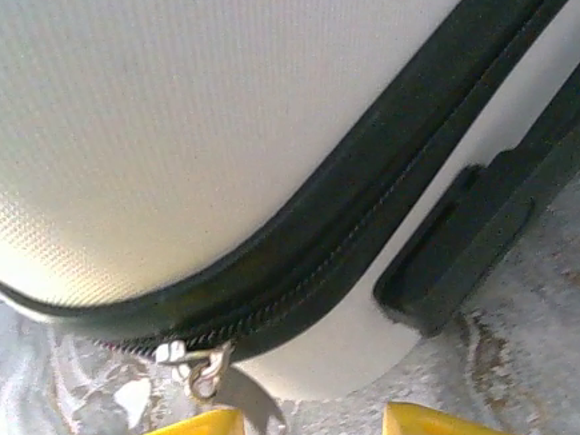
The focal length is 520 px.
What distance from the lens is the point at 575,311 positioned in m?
0.175

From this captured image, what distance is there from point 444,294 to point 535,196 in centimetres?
3.5

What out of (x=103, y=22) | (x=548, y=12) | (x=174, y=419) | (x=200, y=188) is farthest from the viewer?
(x=174, y=419)

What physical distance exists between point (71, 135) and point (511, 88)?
9.6 cm

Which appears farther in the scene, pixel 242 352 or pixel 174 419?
pixel 174 419

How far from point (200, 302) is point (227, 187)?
0.87 inches

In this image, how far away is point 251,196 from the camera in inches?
3.55

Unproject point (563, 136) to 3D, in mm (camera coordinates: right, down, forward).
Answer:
(70, -21, 131)

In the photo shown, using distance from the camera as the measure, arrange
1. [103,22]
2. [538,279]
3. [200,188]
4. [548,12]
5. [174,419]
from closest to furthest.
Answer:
[103,22]
[200,188]
[548,12]
[538,279]
[174,419]

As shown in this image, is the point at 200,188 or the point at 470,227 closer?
the point at 200,188

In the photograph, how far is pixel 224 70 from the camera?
0.075 metres

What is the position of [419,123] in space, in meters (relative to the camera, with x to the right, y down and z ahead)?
(0.026, -0.019, 0.102)

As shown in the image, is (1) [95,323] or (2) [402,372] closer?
(1) [95,323]

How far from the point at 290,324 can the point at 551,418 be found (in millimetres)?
110

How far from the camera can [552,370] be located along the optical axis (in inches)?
6.59

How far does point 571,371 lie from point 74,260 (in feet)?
0.512

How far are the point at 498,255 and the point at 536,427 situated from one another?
7.1cm

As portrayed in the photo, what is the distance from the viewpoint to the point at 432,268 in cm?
12.2

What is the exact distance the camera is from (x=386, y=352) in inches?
6.82

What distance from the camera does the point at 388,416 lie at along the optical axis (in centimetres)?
8.6

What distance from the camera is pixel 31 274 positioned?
89 millimetres

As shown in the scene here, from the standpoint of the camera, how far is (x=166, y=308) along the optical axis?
3.66 inches

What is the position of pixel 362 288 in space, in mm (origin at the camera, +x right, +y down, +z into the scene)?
(18, 18, 127)
